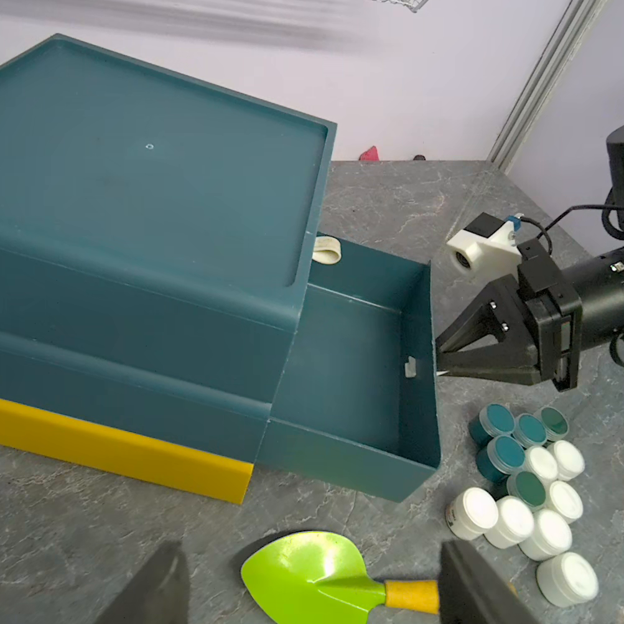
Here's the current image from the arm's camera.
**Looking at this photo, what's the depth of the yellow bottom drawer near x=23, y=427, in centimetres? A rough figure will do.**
28 cm from the camera.

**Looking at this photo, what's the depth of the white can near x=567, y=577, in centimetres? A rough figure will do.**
34 cm from the camera.

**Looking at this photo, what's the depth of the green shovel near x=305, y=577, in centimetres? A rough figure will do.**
32 cm from the camera.

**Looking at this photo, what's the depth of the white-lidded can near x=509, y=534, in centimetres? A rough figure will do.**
36 cm from the camera.

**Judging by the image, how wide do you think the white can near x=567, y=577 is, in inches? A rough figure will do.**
2 in wide.

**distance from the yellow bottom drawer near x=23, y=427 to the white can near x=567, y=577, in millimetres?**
Around 431 mm, point to point.

